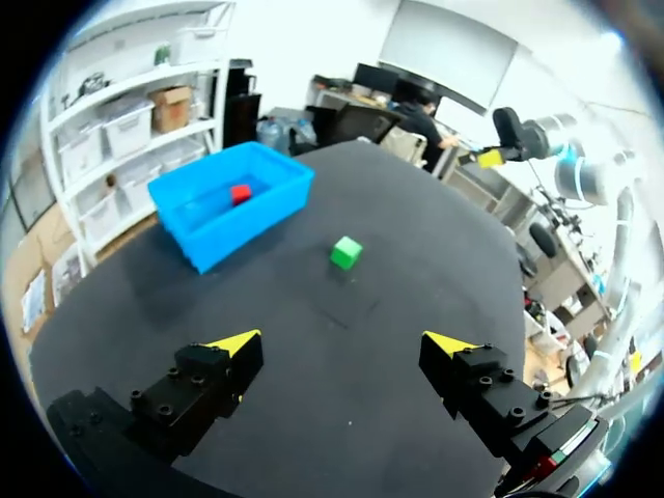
width of the small green cube @ 347,251:
3.5 cm.
Euclidean distance the blue plastic box @ 197,212 to the red cube @ 241,192:
8.3 cm.
viewer distance to the small green cube @ 347,251:
29.7 cm.
